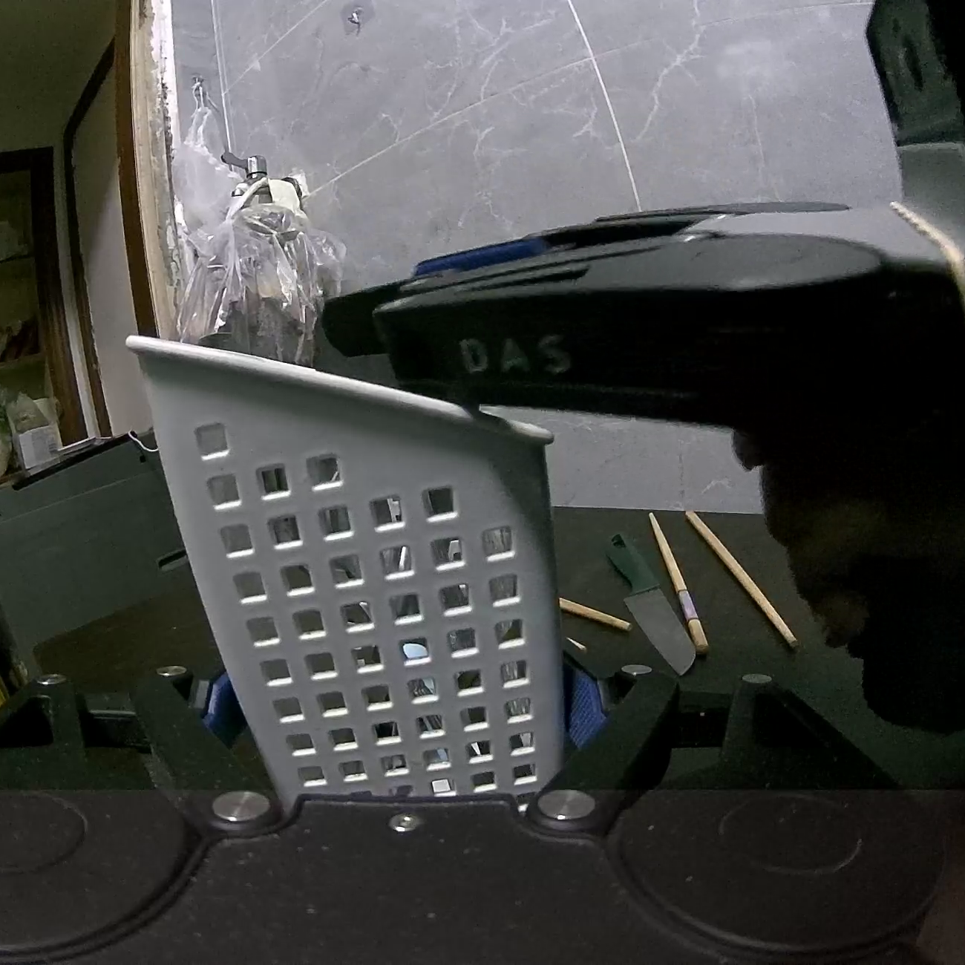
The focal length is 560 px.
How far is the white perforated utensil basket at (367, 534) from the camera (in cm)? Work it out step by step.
Physical size ≈ 6.9 cm
Edge pixels: (194, 572), (552, 555)
Size in pixels = sqrt((552 - 194)^2 + (572 - 555)^2) = 358 px
Distance = focal length * physical size / size in pixels = 560 * 6.9 / 358 = 10.8 cm
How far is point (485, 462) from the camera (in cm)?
10.0
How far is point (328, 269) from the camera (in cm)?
55.1
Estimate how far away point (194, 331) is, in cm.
49.5
